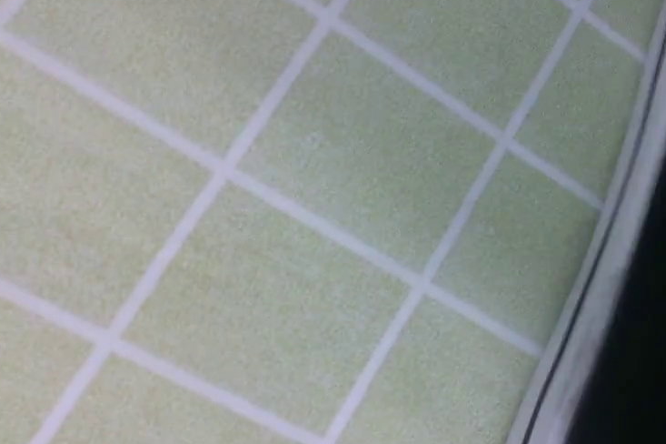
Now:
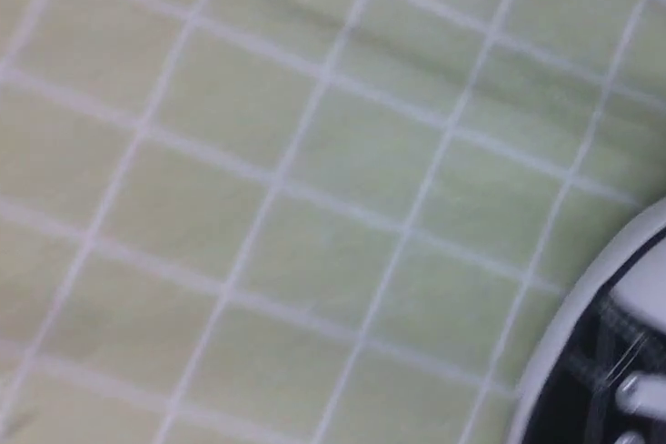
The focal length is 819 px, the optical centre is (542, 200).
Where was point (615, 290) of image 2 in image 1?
out of view
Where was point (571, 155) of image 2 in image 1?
out of view
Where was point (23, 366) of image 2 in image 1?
out of view
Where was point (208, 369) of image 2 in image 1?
out of view
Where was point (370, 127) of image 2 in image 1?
out of view
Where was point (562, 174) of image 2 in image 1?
out of view
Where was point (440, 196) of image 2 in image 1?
out of view
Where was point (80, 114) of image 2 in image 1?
out of view
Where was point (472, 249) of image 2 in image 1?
out of view
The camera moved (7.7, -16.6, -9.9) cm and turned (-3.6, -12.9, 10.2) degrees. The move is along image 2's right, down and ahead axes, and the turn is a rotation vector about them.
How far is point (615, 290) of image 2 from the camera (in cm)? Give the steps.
Match in image 1: out of view, so can't triangulate
Depth ≈ 26.9 cm
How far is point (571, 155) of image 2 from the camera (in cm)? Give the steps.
Match in image 1: out of view, so can't triangulate
Depth ≈ 30.9 cm
